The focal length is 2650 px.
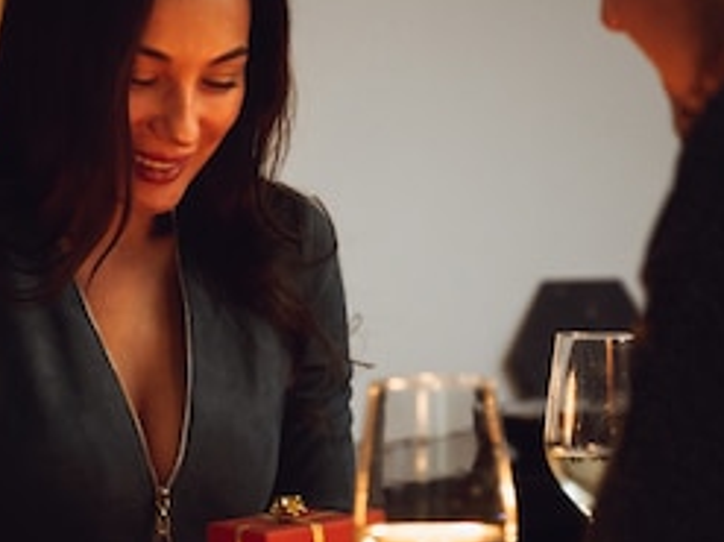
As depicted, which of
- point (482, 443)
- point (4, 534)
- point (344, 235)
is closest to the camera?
point (482, 443)

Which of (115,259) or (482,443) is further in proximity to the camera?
(115,259)

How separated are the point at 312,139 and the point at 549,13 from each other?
513 mm

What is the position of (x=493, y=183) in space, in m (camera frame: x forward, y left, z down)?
(4.37, -0.22, -0.14)

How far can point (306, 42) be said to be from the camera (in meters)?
4.17

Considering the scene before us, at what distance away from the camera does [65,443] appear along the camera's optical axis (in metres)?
2.19

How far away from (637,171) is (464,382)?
129 inches

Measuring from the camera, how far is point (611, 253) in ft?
14.7

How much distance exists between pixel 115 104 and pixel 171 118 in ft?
0.17

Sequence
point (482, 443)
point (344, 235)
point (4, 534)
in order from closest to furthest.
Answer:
1. point (482, 443)
2. point (4, 534)
3. point (344, 235)

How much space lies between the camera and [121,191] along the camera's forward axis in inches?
87.8

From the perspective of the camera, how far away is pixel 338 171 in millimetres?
4205

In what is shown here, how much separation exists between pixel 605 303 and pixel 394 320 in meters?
0.40

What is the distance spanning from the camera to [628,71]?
4484 millimetres

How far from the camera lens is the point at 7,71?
89.5 inches

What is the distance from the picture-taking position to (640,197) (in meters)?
4.50

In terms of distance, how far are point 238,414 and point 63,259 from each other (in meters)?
0.21

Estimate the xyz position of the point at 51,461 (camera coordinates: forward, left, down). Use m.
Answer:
(2.19, 0.26, 0.16)

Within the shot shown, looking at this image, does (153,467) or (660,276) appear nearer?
(660,276)

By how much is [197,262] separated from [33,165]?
0.64ft

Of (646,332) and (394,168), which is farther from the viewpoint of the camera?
(394,168)

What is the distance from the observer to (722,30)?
114cm

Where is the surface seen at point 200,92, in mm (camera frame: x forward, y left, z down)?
(2250, 137, -152)
